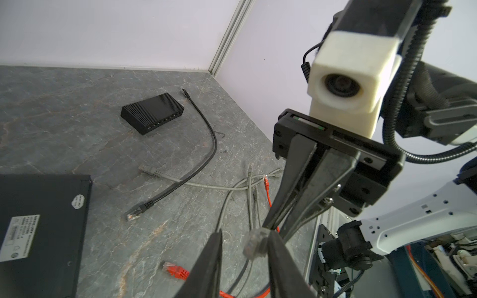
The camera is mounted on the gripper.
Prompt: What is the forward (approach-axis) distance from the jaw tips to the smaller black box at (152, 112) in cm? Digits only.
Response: 34.3

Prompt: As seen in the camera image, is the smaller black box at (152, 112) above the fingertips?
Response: yes

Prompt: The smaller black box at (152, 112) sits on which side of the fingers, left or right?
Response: left

